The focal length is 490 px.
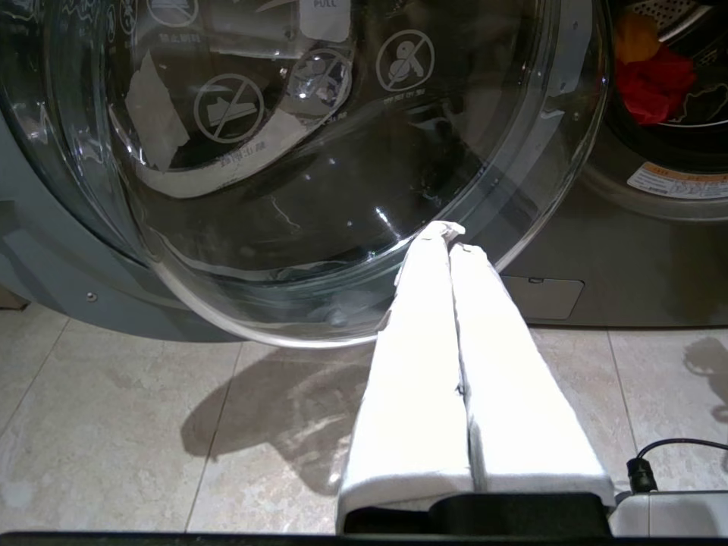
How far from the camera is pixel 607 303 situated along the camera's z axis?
803 mm

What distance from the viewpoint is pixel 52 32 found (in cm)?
27.0

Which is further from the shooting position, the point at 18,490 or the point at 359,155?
the point at 18,490

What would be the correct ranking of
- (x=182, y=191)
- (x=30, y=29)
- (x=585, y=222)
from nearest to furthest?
(x=30, y=29) → (x=182, y=191) → (x=585, y=222)

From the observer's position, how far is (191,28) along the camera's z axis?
330mm

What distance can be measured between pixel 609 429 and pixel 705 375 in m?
0.214

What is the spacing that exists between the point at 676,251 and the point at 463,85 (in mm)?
482

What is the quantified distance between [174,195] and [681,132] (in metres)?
0.659

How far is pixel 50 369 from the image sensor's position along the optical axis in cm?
88.9

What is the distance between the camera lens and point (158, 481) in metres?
0.751

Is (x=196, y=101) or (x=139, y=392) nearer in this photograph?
(x=196, y=101)

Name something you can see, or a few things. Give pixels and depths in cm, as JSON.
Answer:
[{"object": "floor", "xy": [107, 425], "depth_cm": 81.6}]

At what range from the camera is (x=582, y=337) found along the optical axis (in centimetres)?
86.0

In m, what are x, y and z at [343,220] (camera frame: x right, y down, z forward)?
(-0.018, -0.049, 0.460)

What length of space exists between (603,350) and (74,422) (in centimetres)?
88.2

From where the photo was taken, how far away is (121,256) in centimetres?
37.2

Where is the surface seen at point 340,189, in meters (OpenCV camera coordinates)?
(-0.020, -0.075, 0.444)

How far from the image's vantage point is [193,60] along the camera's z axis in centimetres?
34.0
